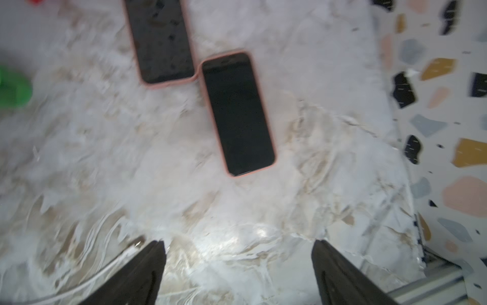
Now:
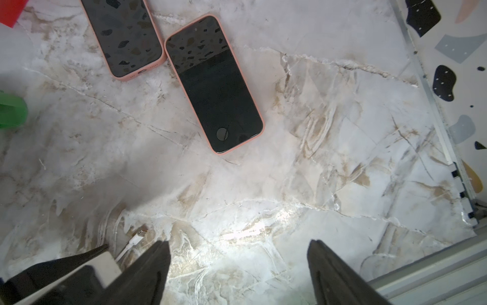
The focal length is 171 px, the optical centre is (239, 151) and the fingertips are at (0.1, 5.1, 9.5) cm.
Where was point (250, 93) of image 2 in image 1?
[268, 127]
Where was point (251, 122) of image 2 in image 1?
[265, 153]
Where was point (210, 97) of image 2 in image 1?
[233, 122]
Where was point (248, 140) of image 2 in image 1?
[262, 168]
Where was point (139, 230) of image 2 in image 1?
[136, 242]
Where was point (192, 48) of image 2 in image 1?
[224, 75]
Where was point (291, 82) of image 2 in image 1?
[303, 125]
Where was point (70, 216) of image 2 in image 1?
[57, 216]
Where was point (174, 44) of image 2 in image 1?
[208, 68]
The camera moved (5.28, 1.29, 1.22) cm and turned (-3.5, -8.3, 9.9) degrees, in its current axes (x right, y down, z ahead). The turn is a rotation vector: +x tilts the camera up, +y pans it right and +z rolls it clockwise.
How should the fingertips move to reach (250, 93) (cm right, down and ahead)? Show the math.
Same point in image 1: (268, 127)
Lens distortion: small
With the camera's turn undone = (268, 127) rotated by (3.5, 8.3, -9.9) degrees = (289, 108)
Parallax in x = 289 - 250 = 39 px
Pixels from centre = 289 - 239 = 50 px
Depth = (focal length * move right - pixels from centre * move ahead) / parallax = (171 * 5.28 - 50 * 1.22) / 39 = (902.88 - 61) / 39 = 841.88 / 39 = 21.6 cm
Right of the camera ~ 1.4 cm
Down from the camera ~ -6.8 cm
From the fingertips = (right, down, depth) - fingertips = (1.4, -6.8, 21.6) - (0.1, 5.1, 9.5) = (1.3, -11.9, 12.1) cm
Would the fingertips close on that exact spot? no
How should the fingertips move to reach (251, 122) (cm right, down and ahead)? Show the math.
Same point in image 1: (265, 153)
Lens distortion: small
With the camera's turn undone = (265, 153) rotated by (3.5, 8.3, -9.9) degrees = (290, 136)
Parallax in x = 290 - 251 = 39 px
Pixels from centre = 290 - 239 = 51 px
Depth = (focal length * move right - pixels from centre * move ahead) / parallax = (171 * 5.28 - 51 * 1.22) / 39 = (902.88 - 62.22) / 39 = 840.66 / 39 = 21.6 cm
Right of the camera ~ 1.5 cm
Down from the camera ~ -3.4 cm
From the fingertips = (right, down, depth) - fingertips = (1.5, -3.4, 21.6) - (0.1, 5.1, 9.5) = (1.4, -8.5, 12.1) cm
Would the fingertips close on that exact spot? no
